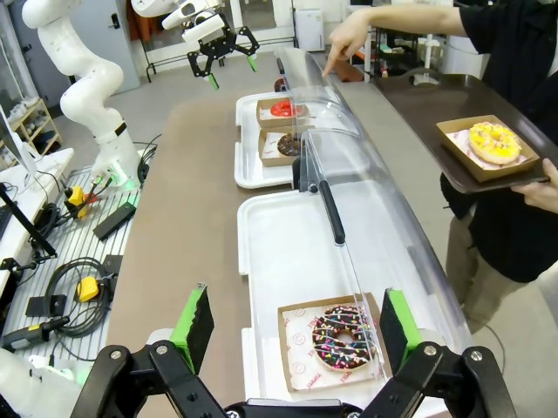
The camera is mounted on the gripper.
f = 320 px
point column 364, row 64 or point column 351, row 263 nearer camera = Point column 351, row 263
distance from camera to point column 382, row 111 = 2.55 metres
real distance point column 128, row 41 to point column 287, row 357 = 4.28 metres
